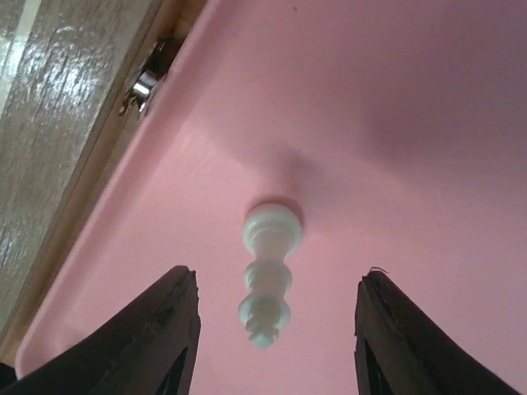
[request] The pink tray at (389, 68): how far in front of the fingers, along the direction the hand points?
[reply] 39 millimeters
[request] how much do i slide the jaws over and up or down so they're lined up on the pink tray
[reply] right: 29 millimeters and up: 44 millimeters
